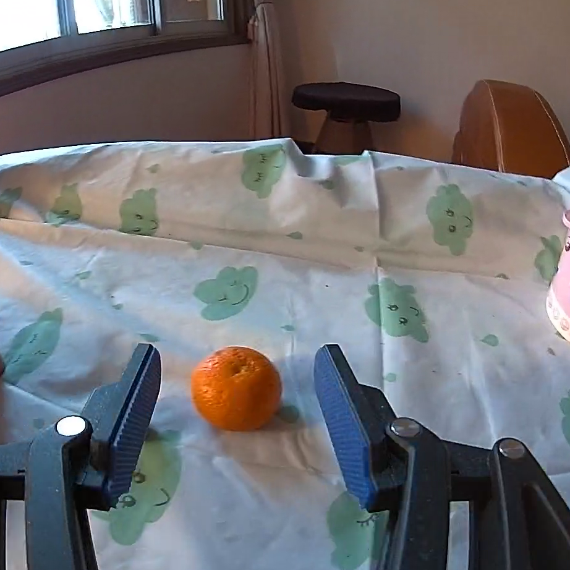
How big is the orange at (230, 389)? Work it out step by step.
Physical span ≈ 4.5 cm
Edge pixels: (191, 389), (282, 389)
Apparent span = 282 − 191 = 91 px
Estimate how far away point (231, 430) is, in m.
0.17
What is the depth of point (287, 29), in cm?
209.7
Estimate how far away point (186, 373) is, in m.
0.21
